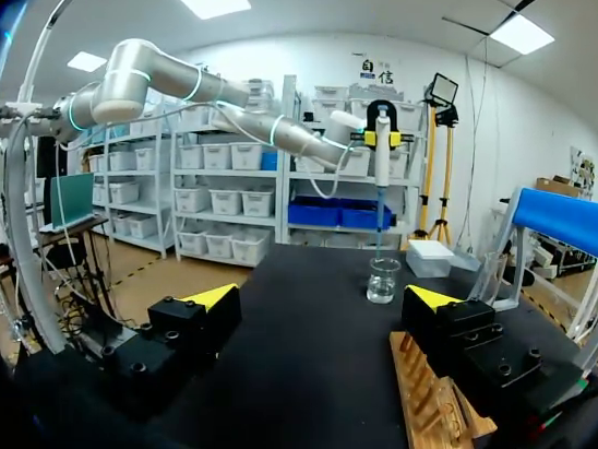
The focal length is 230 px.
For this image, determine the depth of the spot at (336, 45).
I'd say 1953 mm.

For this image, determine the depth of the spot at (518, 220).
I'd say 267 mm.

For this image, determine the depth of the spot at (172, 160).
I'd say 2024 mm.

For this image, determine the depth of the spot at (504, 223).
I'd say 297 mm.

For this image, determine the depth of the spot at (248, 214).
I'd say 2082 mm.

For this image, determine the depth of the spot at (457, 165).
I'd say 2039 mm.

